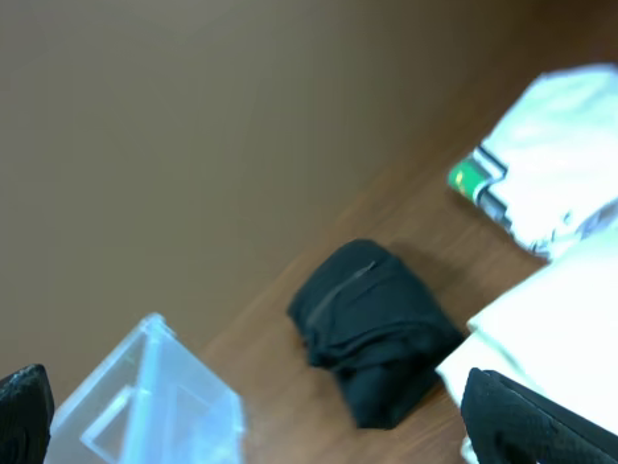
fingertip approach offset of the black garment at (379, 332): 167 millimeters
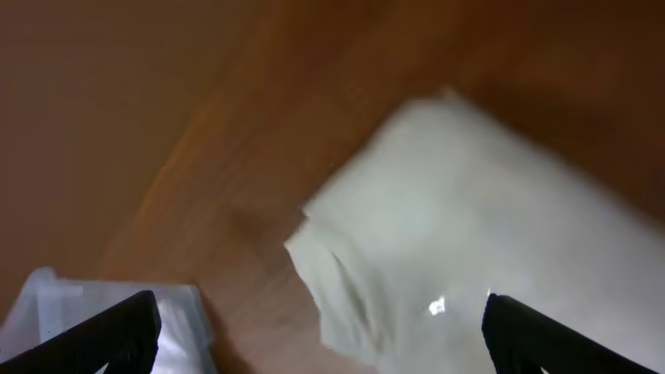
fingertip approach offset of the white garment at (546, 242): 82 millimeters
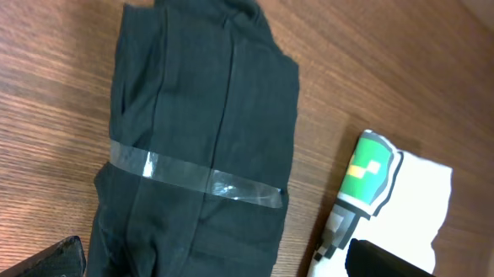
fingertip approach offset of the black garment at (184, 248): 29 millimeters
